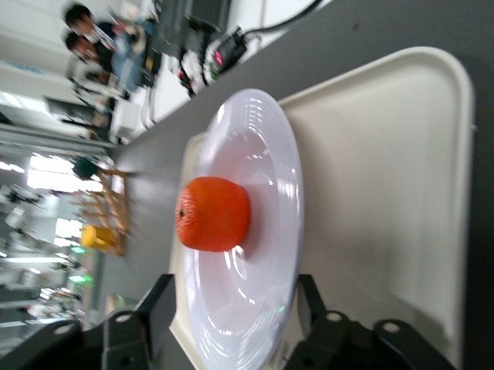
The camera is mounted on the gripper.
Is the breadth of the orange seen at (213, 208) smaller than 4.6 inches? True or false? True.
Camera distance of the plate seen at (239, 288)? (Unit: inches) Answer in a sentence. That's 10.3 inches.
depth of the orange seen at (213, 208)
(Unit: inches) Tell me briefly. About 9.6 inches from the camera.
